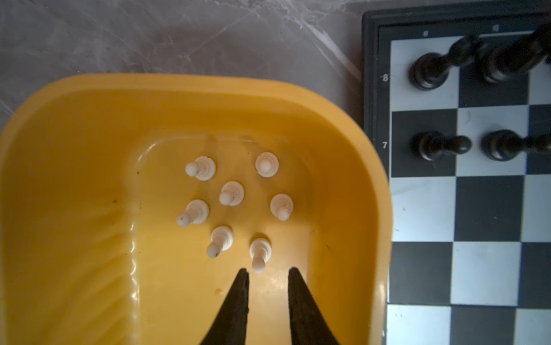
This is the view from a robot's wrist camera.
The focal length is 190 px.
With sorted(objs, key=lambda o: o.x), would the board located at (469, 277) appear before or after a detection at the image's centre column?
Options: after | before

after

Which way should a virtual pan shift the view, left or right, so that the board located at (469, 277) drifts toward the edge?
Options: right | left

left

